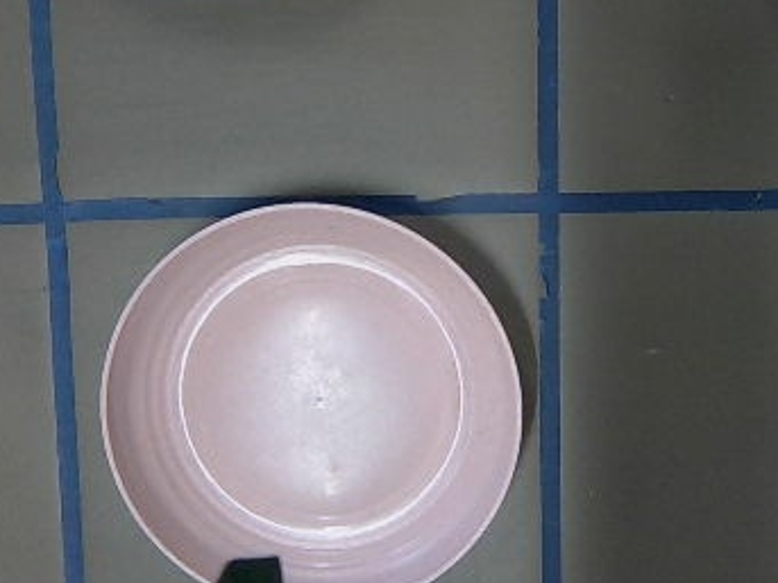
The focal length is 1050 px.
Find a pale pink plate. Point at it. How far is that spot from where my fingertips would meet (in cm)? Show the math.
Where the fingertips would meet: pixel (597, 575), depth: about 16.0 cm
Pale pink plate: pixel (311, 386), depth: about 52.3 cm
Ahead = object depth - fingertip depth = 52.3 - 16.0 = 36.3 cm
Right of the fingertips: about -11.6 cm
Down from the fingertips: about 3.8 cm
Straight-line distance = sqrt(ahead^2 + right^2 + down^2) = sqrt(36.3^2 + (-11.6)^2 + 3.8^2) = 38.3 cm
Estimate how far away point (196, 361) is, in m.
0.521
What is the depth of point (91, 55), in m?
0.507
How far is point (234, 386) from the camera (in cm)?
52.3
